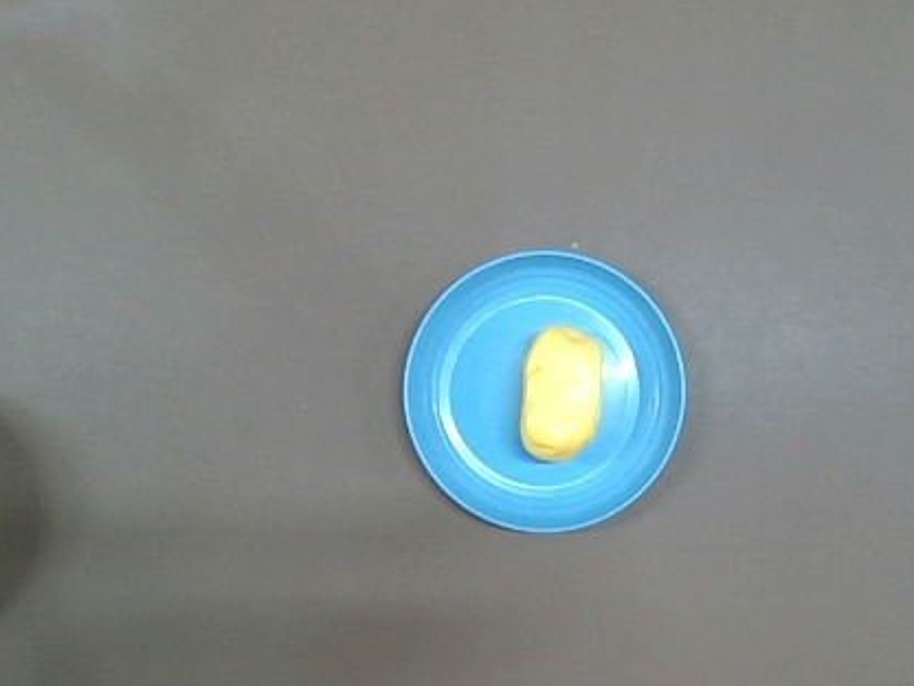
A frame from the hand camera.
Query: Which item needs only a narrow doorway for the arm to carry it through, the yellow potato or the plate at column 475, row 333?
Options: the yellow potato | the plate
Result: the yellow potato
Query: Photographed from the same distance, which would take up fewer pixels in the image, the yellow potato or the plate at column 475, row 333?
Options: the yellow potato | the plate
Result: the yellow potato
